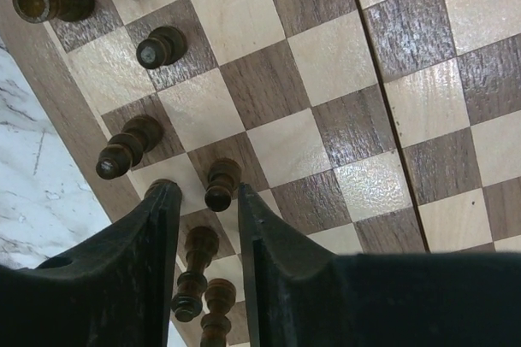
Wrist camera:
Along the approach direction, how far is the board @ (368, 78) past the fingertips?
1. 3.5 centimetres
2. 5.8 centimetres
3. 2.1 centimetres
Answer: 1.
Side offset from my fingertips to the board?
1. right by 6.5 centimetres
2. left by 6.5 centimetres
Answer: 1.
